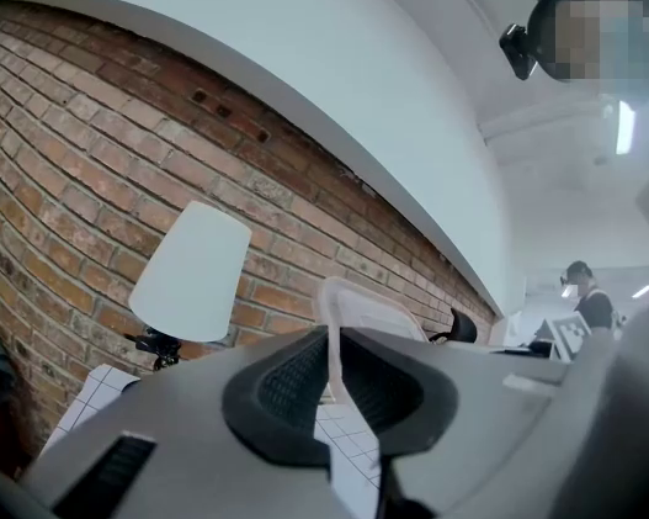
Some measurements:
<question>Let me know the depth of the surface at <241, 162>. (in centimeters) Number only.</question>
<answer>38.4</answer>
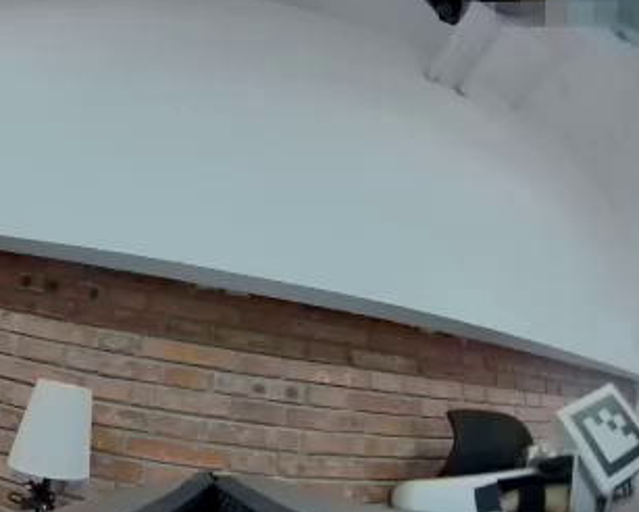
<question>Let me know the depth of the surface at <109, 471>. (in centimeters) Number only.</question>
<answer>46.3</answer>
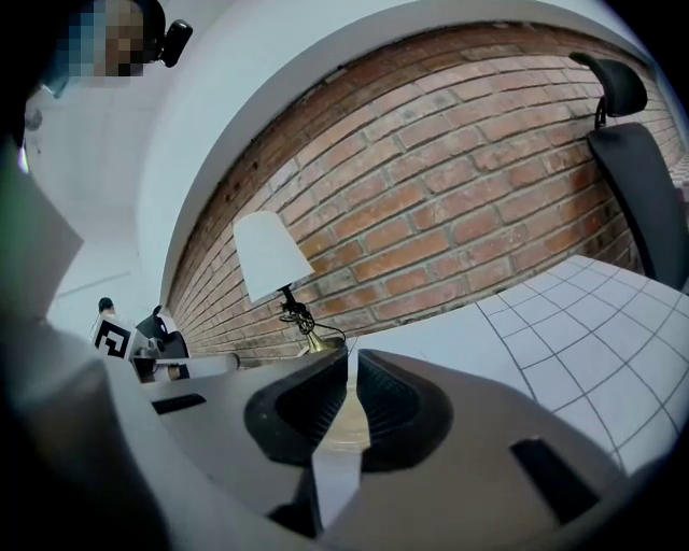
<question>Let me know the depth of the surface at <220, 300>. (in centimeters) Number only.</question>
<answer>73.0</answer>
